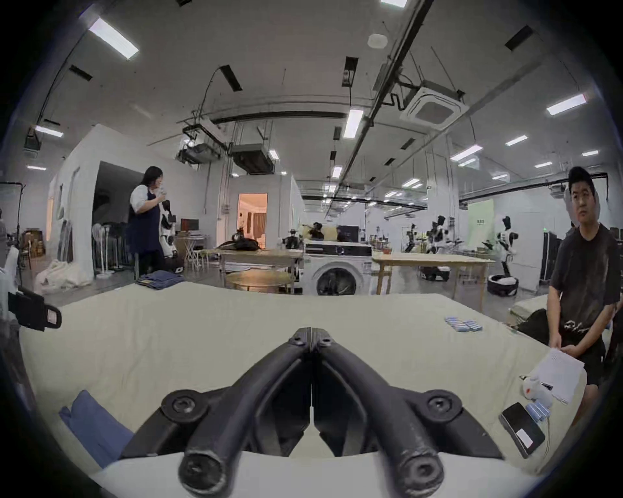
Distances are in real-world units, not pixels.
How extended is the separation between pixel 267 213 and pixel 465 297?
6.189 metres

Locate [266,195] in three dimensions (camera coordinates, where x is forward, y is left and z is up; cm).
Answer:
(634.8, 160.2, 191.5)

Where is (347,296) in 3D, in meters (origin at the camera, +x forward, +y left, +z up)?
(1.035, -0.211, -0.277)

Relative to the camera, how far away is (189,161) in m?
4.968

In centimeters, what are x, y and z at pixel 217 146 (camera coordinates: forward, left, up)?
(517.9, 321.1, 354.4)

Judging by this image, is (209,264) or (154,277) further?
(209,264)

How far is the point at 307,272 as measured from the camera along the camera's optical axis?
5.058 ft

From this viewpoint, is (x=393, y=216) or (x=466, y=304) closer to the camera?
(x=466, y=304)

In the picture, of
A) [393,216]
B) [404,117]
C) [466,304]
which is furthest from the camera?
[393,216]

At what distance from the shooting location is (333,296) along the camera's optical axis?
1.028m

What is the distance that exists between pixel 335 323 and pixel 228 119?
4819 millimetres

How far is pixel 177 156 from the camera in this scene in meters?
4.436

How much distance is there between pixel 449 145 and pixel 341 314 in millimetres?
8107

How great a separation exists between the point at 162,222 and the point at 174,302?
10.914 ft

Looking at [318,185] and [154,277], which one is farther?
[318,185]

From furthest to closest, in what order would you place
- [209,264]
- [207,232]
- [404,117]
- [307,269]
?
[207,232]
[209,264]
[404,117]
[307,269]

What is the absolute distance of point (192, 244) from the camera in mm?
4207

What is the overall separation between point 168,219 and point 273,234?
377.7 cm

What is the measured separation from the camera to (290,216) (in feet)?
21.779

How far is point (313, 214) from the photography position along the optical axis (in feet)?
27.151

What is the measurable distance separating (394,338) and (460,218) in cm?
709.9

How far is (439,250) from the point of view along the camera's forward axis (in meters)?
3.697

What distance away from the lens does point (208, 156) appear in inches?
191.43
